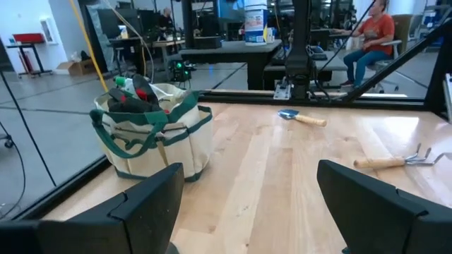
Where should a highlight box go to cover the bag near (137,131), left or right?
left
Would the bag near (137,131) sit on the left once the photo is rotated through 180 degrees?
no
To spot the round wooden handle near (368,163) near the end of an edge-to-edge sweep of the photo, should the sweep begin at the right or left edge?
left
